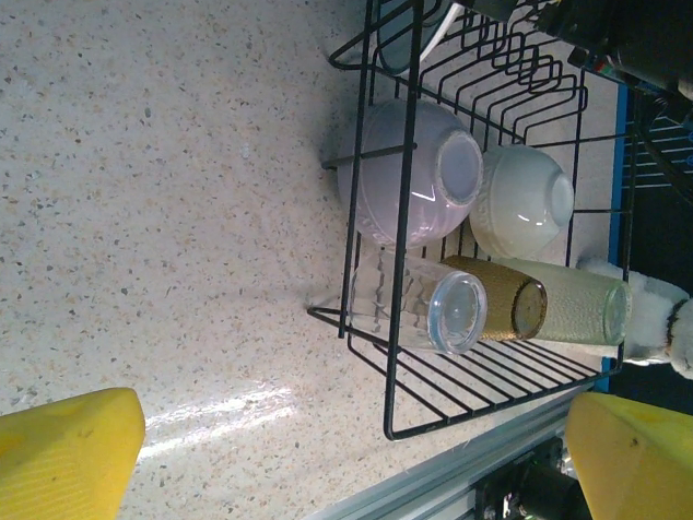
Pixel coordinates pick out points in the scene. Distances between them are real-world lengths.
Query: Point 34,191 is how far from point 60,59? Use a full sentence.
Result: Measured point to point, point 60,59 and point 34,191 are 2.8 in apart.
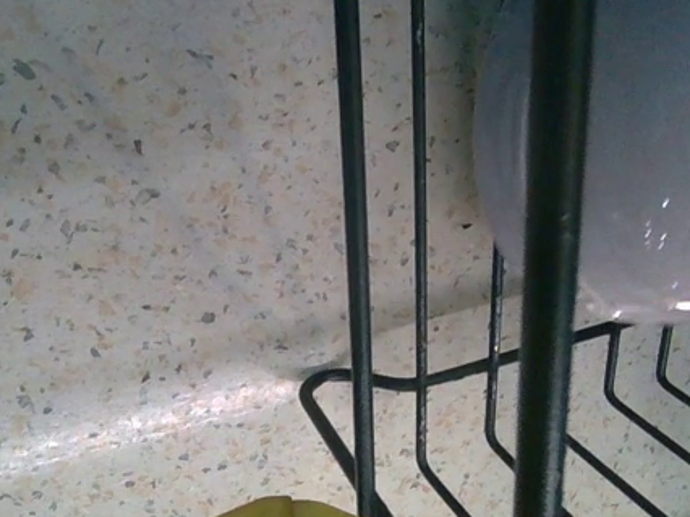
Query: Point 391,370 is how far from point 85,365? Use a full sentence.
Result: Measured point to point, point 85,365 and point 391,370 are 3.7 in apart.
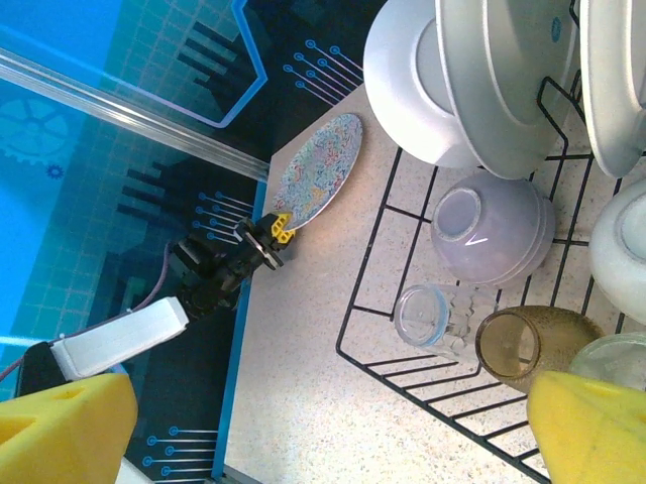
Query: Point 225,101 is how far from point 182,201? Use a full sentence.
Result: Measured point to point, point 182,201 and point 225,101 are 10.0 in apart.
